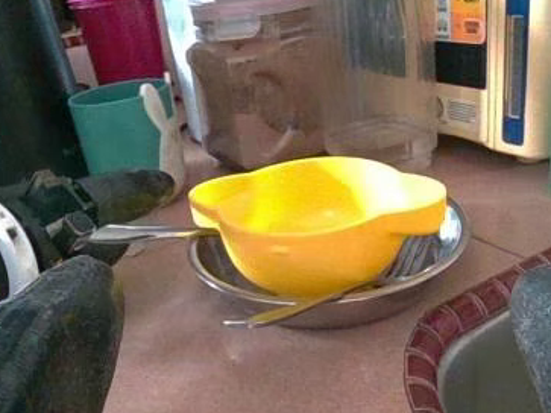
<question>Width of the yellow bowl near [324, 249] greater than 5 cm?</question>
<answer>Yep.</answer>
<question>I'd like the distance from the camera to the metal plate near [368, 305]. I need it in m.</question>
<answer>0.308 m, roughly.</answer>
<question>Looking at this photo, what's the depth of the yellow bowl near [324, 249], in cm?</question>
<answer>Approximately 30.3 cm.</answer>
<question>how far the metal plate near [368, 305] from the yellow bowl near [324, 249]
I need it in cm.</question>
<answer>That's roughly 3.7 cm.</answer>
